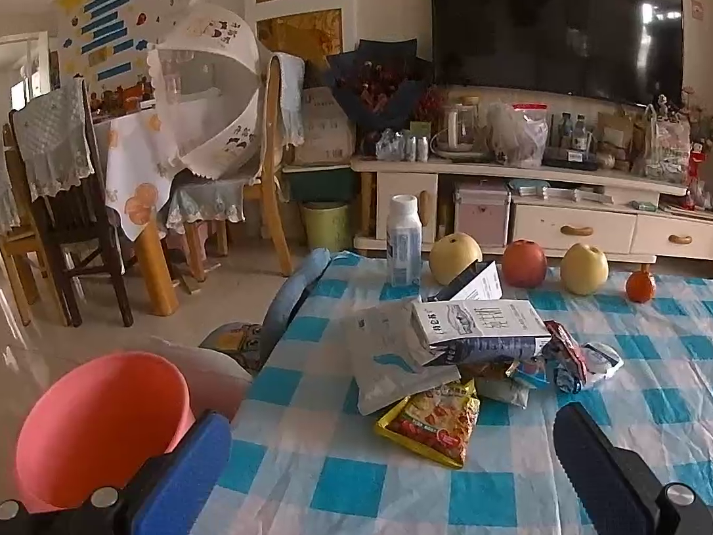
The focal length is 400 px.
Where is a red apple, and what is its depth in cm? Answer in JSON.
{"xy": [524, 262], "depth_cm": 59.3}
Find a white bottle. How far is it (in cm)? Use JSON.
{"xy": [406, 239], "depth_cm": 58.4}
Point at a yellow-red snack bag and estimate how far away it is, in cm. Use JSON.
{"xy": [434, 424], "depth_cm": 34.5}
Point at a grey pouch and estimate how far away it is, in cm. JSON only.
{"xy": [391, 362], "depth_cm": 37.7}
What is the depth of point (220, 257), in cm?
185.9
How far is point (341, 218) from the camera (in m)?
1.702
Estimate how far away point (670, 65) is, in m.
1.320
